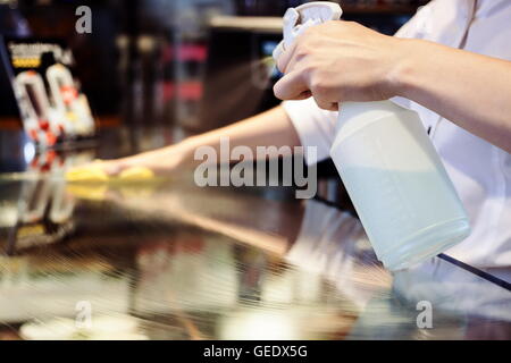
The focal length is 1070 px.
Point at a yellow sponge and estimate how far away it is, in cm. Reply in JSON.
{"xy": [103, 176], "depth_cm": 195.3}
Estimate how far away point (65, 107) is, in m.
2.716
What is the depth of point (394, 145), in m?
1.209
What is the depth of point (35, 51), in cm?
270.4
